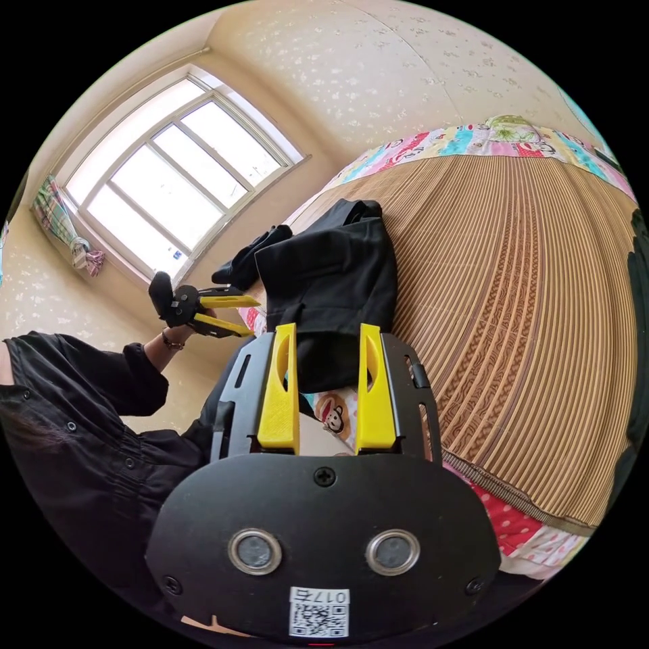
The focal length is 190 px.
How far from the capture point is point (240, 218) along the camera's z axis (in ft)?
4.33

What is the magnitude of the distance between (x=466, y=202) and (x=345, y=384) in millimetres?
441

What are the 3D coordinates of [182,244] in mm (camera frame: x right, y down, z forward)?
(-1233, -765, 1255)

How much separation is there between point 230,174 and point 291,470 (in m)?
2.14

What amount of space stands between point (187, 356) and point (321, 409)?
1749 mm

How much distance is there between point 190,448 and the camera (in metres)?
0.25

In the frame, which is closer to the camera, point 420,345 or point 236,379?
point 236,379

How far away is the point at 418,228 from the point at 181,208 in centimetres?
191.3

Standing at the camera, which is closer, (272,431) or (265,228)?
(272,431)

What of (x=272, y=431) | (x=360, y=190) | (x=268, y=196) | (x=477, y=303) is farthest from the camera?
(x=268, y=196)

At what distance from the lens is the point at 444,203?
0.31 m

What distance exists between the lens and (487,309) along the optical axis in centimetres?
17.4

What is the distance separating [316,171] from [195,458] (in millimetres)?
2131

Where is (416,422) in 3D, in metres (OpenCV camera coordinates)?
(0.035, 0.034, 0.065)

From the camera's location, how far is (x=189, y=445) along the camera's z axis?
26.1 centimetres

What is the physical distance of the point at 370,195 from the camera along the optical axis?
554 mm

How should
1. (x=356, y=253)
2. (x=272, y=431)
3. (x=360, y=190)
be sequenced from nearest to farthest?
(x=272, y=431) → (x=356, y=253) → (x=360, y=190)

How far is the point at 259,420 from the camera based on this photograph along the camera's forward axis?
2.60 inches

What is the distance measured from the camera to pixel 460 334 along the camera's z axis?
0.602 ft

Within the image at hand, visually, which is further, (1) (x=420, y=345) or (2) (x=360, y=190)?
(2) (x=360, y=190)

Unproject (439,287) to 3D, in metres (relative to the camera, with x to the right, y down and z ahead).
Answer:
(0.157, -0.063, 0.232)

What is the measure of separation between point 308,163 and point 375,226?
70.91 inches

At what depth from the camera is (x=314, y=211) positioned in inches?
33.78
